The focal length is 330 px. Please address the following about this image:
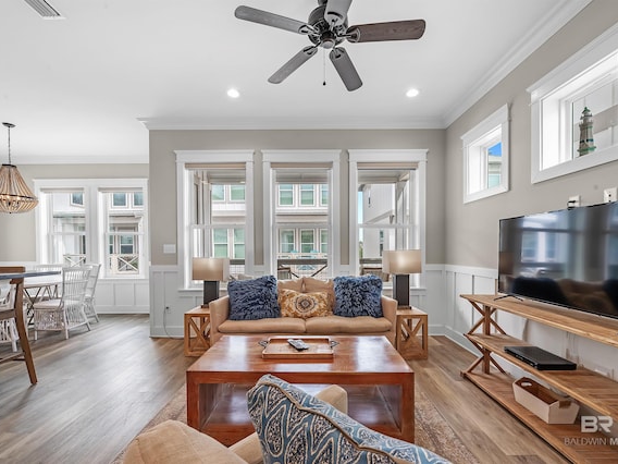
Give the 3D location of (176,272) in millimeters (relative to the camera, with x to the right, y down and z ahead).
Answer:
(-1740, 536, 4346)

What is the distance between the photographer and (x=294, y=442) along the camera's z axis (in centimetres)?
59

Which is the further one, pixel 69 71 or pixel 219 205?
pixel 219 205

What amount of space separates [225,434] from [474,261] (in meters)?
2.93

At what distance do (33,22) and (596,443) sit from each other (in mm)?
4533

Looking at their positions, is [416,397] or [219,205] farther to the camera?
[219,205]

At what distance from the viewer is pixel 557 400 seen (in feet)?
6.90

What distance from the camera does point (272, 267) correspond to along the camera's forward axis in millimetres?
4382

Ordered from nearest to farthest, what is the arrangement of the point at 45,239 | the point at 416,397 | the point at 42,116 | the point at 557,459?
the point at 557,459
the point at 416,397
the point at 42,116
the point at 45,239

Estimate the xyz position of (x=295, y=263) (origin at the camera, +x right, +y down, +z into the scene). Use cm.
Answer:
(-19, 44, 466)

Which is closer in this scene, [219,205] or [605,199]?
[605,199]

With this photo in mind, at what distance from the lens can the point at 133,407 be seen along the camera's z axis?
2452mm

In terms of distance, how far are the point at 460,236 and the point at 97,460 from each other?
3839 mm

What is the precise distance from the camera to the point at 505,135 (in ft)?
10.00

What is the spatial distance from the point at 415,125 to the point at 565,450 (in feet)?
11.8

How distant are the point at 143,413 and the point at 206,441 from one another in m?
2.21

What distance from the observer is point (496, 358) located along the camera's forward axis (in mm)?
3163

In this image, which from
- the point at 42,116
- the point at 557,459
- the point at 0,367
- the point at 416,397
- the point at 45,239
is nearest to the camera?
the point at 557,459

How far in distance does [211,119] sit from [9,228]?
14.6 ft

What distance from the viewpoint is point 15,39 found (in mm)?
2547

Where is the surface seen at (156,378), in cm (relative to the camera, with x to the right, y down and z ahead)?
(-138, 132, 298)

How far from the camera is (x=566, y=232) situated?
2026mm

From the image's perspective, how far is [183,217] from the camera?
14.2 feet
